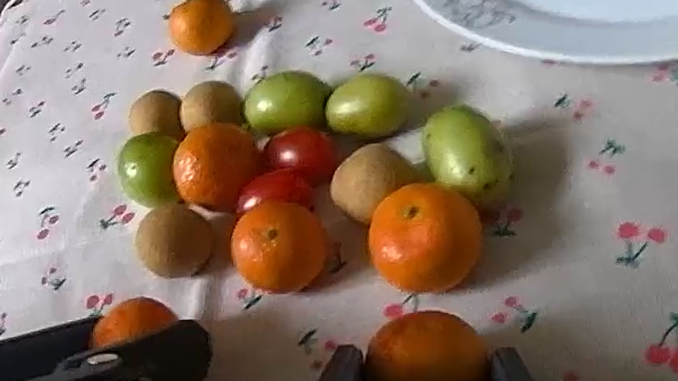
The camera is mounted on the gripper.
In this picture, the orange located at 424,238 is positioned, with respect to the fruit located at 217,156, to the right.
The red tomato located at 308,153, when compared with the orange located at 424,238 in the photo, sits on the left.
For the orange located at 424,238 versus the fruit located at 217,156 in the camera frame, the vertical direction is down.
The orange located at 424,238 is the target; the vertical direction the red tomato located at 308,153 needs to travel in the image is down.
